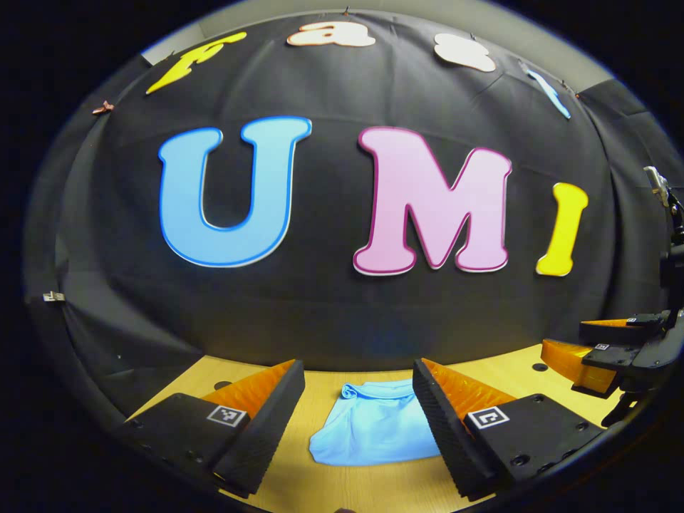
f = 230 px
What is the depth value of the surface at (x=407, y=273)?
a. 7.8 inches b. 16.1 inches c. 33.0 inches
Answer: b
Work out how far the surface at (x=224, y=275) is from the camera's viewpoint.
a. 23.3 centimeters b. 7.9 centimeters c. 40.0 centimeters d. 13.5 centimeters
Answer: c
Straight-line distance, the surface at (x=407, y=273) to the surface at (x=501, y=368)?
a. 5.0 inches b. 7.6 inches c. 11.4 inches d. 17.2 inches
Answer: d
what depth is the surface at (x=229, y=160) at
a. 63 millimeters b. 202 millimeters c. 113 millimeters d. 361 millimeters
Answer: d
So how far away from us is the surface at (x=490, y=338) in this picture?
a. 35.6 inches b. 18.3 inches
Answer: b
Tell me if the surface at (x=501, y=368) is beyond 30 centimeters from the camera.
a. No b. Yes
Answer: b
